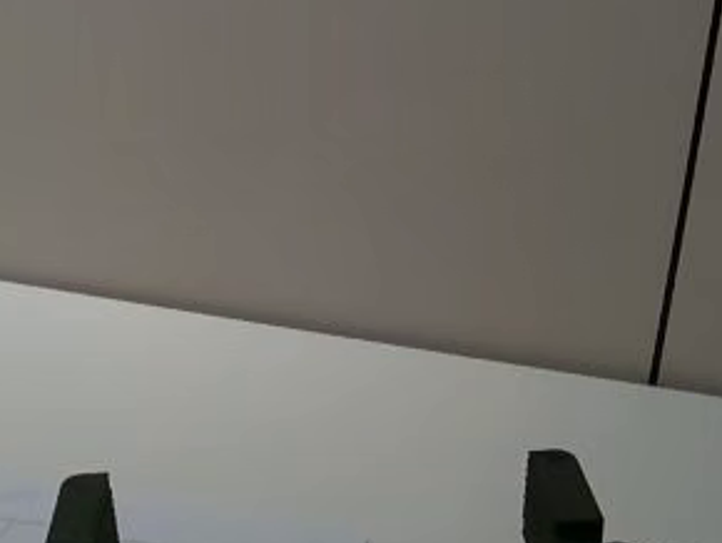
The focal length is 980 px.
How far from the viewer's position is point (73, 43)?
1.825ft

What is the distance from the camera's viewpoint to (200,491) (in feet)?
1.512

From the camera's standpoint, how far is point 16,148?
598mm

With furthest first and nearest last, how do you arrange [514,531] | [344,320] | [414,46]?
[344,320] > [414,46] > [514,531]

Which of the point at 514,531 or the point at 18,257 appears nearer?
the point at 514,531

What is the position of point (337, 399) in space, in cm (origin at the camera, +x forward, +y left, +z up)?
(53.0, 1.3, -6.9)

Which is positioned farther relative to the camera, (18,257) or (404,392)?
(18,257)

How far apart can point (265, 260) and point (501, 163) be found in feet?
0.506

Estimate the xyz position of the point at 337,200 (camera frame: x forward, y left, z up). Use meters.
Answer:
(0.557, 0.014, 0.041)

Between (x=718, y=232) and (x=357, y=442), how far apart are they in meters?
0.211

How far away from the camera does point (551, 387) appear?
0.546m

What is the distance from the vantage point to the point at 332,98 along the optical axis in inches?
20.91

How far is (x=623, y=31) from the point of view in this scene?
0.479m

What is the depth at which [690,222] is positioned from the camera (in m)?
0.511

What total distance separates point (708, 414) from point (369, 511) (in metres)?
0.195

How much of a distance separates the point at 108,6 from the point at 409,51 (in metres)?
0.174

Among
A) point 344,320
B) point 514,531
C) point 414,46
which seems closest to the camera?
point 514,531

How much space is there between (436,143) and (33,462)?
264 mm

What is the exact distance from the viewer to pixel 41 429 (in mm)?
496

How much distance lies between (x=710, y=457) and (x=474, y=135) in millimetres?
199

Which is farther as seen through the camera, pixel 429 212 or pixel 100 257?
pixel 100 257

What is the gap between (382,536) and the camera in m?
0.442

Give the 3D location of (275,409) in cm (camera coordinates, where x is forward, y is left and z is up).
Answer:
(52.1, 4.6, -7.3)
